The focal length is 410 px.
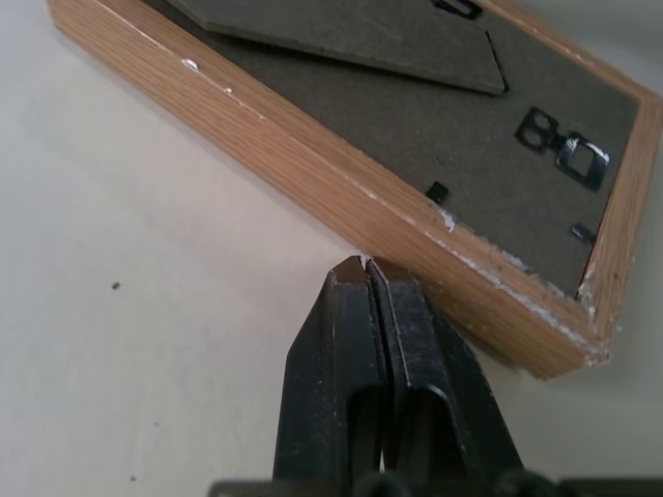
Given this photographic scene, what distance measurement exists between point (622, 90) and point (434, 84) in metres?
0.082

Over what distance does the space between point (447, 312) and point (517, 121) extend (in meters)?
0.066

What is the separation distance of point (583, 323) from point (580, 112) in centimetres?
8.6

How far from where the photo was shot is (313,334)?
0.071 m

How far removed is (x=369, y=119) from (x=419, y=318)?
0.058 metres

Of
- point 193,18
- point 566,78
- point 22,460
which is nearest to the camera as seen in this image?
point 22,460

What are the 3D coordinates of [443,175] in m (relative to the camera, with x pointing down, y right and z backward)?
(-0.019, 0.028, -0.103)

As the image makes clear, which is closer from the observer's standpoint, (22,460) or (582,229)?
(22,460)

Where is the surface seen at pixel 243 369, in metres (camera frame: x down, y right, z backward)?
(0.027, -0.020, -0.094)

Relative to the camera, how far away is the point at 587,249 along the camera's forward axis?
0.099 m

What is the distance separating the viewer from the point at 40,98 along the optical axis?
11.5 centimetres

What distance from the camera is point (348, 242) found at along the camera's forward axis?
0.352ft

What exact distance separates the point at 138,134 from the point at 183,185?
0.073 ft

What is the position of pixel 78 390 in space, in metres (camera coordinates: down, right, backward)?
(0.030, -0.054, -0.085)

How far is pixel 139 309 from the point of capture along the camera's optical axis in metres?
0.096

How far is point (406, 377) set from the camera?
2.39 inches

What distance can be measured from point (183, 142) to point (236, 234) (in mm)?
34

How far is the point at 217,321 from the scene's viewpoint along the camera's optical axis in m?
0.098

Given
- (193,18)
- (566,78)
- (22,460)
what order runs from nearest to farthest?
(22,460), (193,18), (566,78)

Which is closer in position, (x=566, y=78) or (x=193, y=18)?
(x=193, y=18)

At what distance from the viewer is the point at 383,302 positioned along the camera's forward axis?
76 millimetres

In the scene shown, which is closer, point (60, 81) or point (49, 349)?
point (49, 349)

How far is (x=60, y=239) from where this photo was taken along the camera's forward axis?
98 millimetres
